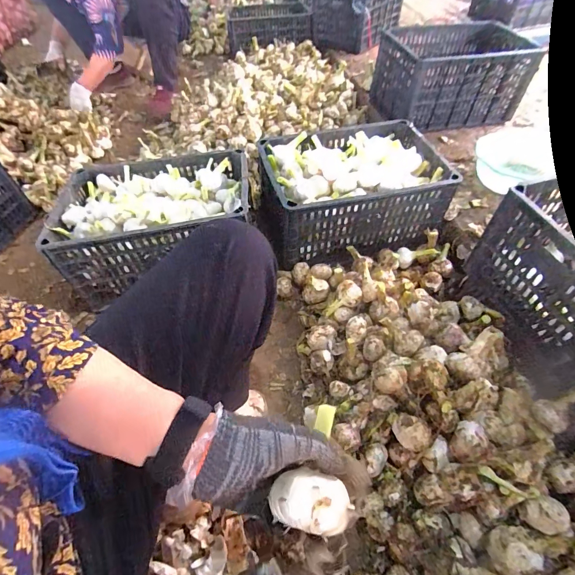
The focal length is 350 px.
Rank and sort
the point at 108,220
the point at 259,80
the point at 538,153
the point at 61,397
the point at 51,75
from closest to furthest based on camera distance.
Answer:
the point at 61,397
the point at 108,220
the point at 538,153
the point at 259,80
the point at 51,75

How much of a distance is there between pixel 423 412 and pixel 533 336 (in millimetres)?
290

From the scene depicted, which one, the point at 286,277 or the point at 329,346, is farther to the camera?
the point at 286,277

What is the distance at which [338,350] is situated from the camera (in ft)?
2.386

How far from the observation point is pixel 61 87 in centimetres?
169.8

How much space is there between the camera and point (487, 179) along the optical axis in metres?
1.023

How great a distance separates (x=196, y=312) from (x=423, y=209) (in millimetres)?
685

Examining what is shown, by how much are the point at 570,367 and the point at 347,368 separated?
38.8cm

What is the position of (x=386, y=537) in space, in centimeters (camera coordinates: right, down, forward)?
(15.2, 38.3, 52.9)

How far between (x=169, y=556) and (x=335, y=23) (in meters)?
2.268

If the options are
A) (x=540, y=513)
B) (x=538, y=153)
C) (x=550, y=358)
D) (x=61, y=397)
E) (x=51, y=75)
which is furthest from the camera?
(x=51, y=75)

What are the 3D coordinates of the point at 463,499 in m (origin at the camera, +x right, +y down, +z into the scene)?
(0.261, 0.314, 0.511)

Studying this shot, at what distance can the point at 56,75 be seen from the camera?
1685 millimetres

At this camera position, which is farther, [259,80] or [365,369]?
[259,80]

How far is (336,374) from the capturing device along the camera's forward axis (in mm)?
705

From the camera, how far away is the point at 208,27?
2.151 m

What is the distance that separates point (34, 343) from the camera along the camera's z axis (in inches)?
9.73

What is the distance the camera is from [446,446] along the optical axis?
561 mm

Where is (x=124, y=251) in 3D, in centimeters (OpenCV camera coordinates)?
(-34.8, -7.7, 73.5)

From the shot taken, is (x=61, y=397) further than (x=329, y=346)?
No

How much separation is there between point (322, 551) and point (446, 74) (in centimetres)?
127.9

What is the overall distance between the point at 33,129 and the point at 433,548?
1639 mm

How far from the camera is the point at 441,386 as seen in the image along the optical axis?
1.886 ft
